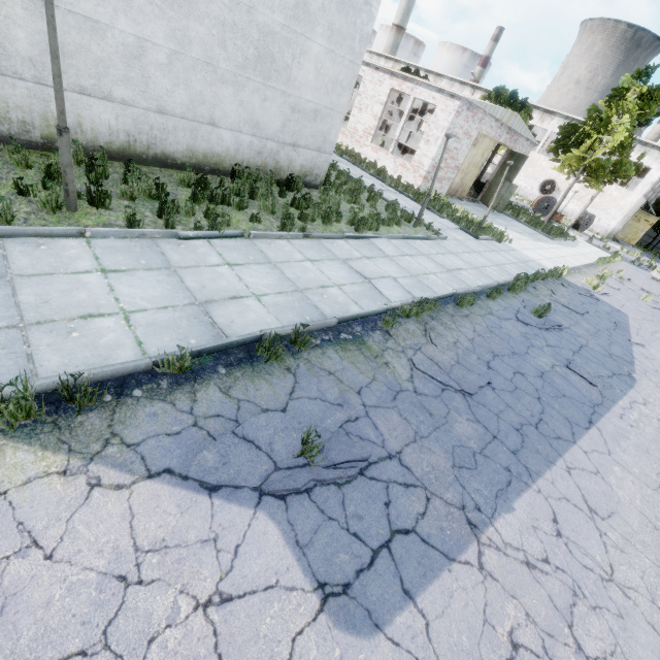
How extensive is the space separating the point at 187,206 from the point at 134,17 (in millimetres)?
3935

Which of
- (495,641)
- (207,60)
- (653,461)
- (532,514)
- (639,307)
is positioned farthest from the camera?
(639,307)

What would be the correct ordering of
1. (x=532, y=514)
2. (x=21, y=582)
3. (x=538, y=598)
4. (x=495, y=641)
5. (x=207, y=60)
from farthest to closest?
(x=207, y=60)
(x=532, y=514)
(x=538, y=598)
(x=495, y=641)
(x=21, y=582)

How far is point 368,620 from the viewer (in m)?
2.71

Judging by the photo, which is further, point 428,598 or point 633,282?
point 633,282

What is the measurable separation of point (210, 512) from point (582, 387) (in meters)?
7.97

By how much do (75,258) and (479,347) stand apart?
7463mm

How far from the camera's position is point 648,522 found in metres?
4.72

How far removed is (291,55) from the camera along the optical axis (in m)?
9.01

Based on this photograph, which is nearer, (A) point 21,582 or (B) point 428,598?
(A) point 21,582

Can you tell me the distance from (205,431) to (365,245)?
740cm

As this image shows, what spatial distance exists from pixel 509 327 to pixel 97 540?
29.5 ft

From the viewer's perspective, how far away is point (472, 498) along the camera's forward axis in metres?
4.00

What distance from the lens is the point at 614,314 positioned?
44.0 ft

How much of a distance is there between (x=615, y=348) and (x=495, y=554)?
9.81 m

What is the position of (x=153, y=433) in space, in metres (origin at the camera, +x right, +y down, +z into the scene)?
(-1.76, 1.03, 3.28)

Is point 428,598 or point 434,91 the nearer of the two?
point 428,598

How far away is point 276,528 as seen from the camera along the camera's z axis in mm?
3002

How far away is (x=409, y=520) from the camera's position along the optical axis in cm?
350

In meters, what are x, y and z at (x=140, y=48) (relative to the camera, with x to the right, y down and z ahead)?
(-4.08, -6.06, 7.11)

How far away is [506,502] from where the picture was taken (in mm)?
4125

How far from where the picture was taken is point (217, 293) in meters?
5.41

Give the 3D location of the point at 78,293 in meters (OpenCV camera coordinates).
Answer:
(-3.33, -0.49, 4.38)
